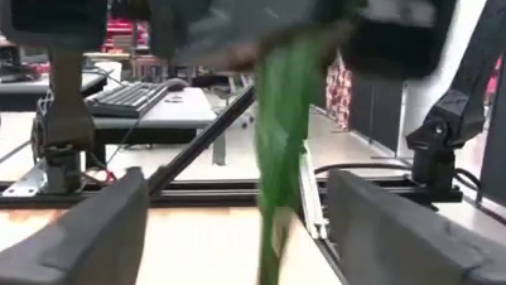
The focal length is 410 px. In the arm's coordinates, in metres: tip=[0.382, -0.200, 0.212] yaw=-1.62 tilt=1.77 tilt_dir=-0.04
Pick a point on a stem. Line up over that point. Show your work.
Stem: pixel (280, 138)
Spot straight below the gripper: (239, 185)
Error right in the picture: about 0.010 m
Error up in the picture: about -0.001 m
Picture right, in the arm's axes = (cos(yaw), sin(yaw)) = (cos(-1.62), sin(-1.62)) = (-0.049, -0.999)
Picture up, in the arm's axes = (-sin(yaw), cos(yaw)) = (0.999, -0.049)
Move = error right * picture right + error up * picture up = 0.010 * (-0.049, -0.999) + (-0.001) * (0.999, -0.049) = (-0.001, -0.010) m
Target = tip + move = (0.382, -0.200) + (-0.001, -0.010) = (0.381, -0.210) m
Distance to move = sqrt((-0.001)^2 + (-0.010)^2) = 0.010 m
Lined up before the move (within 0.02 m)? 0.010 < 0.02, so yes
